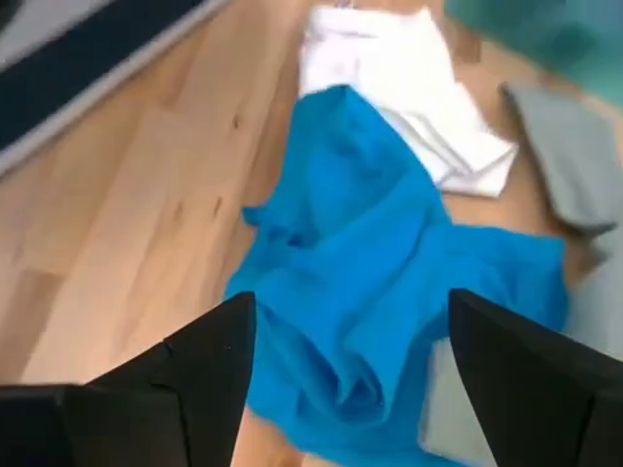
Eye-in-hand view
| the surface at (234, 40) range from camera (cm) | 37.8 |
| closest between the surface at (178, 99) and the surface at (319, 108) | surface at (319, 108) |
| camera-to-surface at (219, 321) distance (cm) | 8.5 |
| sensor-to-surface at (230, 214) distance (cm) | 30.5 |
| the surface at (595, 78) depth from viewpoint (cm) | 34.7 |
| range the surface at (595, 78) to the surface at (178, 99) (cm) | 34.9 |
